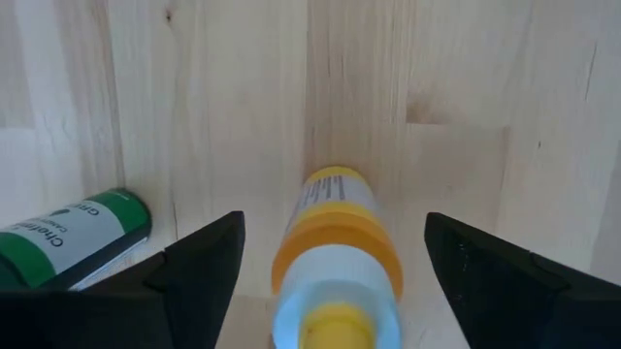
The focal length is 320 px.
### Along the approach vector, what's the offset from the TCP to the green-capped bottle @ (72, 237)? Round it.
About 1 centimetre.

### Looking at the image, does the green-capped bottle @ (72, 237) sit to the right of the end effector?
no

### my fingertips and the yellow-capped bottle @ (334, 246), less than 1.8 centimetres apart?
no

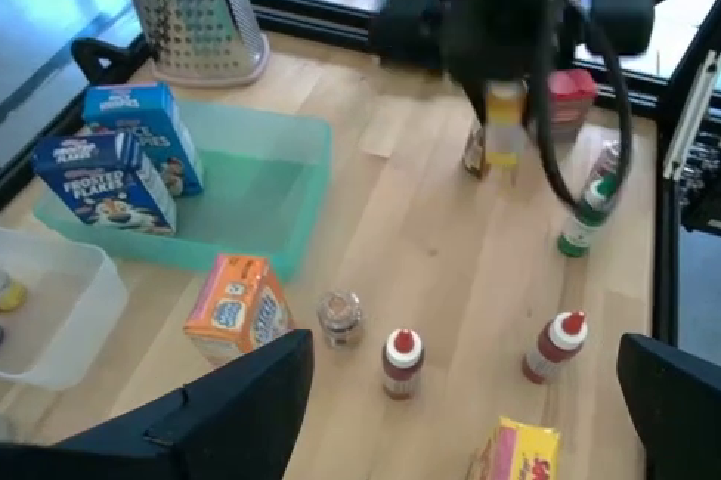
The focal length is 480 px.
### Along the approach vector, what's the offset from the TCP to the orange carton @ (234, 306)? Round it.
About 22 centimetres.

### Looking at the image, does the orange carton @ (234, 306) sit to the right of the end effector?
no

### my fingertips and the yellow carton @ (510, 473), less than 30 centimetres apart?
yes

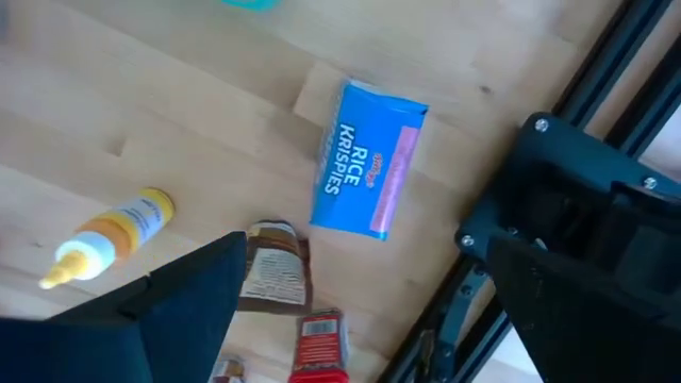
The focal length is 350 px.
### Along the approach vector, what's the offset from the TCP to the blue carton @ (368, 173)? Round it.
About 6 centimetres.

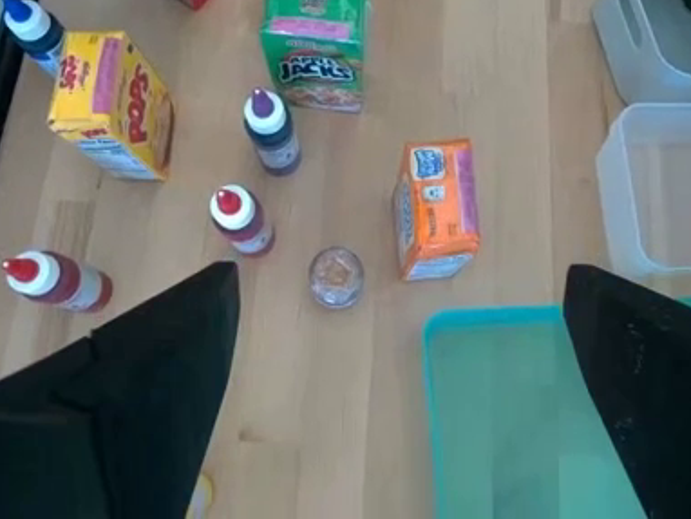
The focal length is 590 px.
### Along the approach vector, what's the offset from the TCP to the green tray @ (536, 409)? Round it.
About 26 centimetres.

